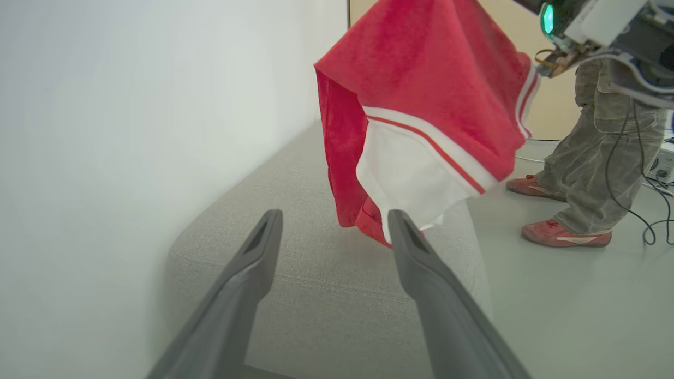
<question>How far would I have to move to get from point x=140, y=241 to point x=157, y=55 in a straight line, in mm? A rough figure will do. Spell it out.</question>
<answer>Three hundred thirty-nine millimetres.</answer>
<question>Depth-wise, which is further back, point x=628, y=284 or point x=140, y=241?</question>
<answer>Point x=628, y=284.</answer>
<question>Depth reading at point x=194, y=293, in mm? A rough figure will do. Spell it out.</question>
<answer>Four hundred forty-seven millimetres.</answer>
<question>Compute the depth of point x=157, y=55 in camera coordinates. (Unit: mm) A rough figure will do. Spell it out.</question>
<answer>Four hundred sixty-six millimetres.</answer>
